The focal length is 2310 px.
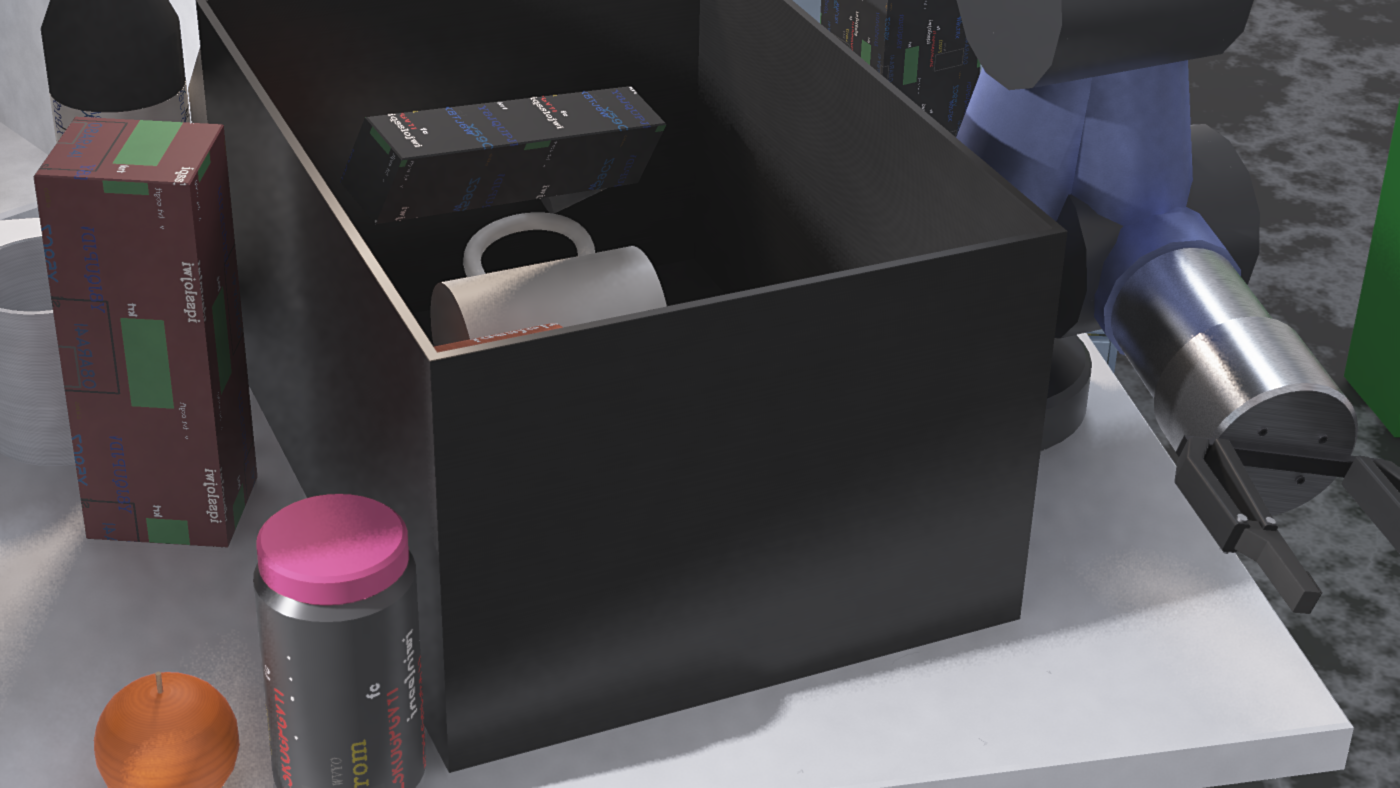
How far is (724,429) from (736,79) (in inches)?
14.90

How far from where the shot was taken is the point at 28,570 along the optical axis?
117.3cm

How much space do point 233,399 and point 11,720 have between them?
202 mm

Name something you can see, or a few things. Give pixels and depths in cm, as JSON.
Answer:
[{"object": "box", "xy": [499, 152], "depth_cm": 120.6}]

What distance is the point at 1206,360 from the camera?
110.3 centimetres

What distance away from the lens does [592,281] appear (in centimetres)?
127.4

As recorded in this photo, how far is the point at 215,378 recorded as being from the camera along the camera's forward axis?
1.147 m

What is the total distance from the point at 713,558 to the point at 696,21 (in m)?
0.435

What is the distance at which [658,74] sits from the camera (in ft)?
4.523

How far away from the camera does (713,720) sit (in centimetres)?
108.6

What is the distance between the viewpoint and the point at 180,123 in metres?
1.133

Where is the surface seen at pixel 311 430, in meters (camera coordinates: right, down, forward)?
(-0.199, 0.019, 1.185)

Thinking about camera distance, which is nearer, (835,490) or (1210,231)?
(835,490)

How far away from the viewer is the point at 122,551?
1188mm

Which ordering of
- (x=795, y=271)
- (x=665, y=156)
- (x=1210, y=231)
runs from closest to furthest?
(x=1210, y=231), (x=795, y=271), (x=665, y=156)

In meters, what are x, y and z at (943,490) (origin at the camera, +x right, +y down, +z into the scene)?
(0.115, 0.045, 1.090)

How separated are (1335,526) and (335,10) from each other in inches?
52.99

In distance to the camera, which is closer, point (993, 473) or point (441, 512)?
point (441, 512)
